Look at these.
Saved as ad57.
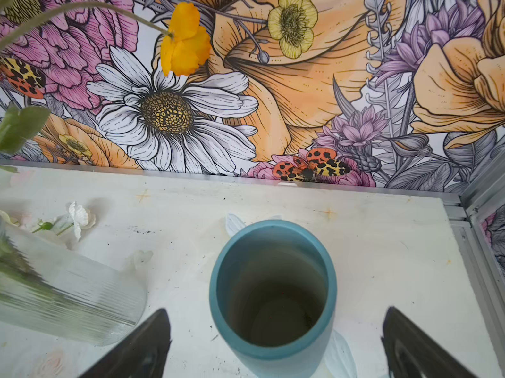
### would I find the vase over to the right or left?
Left

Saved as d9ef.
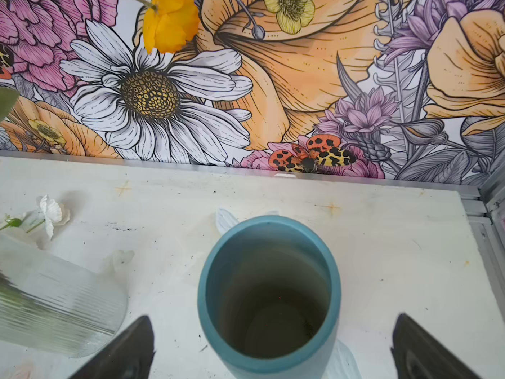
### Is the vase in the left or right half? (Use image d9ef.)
Left

